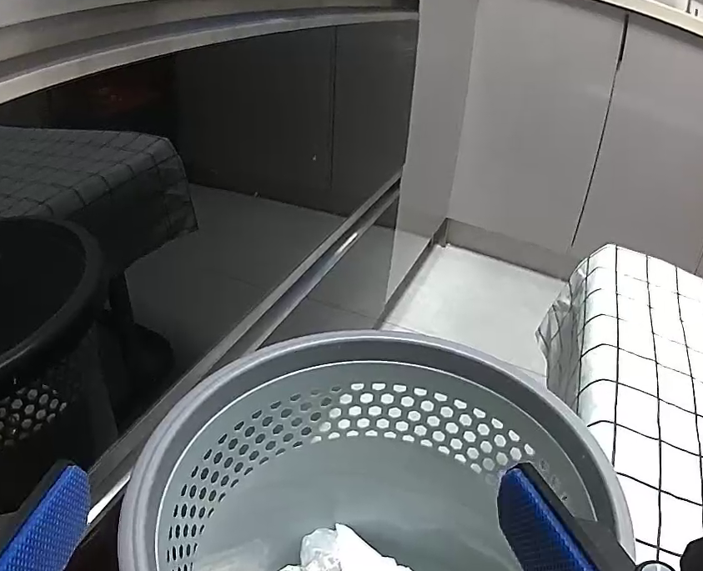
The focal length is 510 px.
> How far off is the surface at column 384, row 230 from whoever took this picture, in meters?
0.821 m
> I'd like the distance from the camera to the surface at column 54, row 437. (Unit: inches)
10.4 in
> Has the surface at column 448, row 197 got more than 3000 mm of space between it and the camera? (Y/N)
N
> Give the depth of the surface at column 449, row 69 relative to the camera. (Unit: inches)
37.2 in
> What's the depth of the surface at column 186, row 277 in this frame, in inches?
14.1 in
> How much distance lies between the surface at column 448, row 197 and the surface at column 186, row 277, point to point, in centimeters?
105.4 cm
